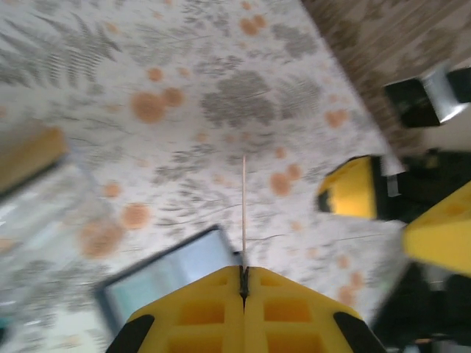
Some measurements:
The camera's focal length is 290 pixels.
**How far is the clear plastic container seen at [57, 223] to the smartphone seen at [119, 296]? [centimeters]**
9.4

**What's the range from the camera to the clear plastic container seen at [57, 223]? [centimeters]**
27.7

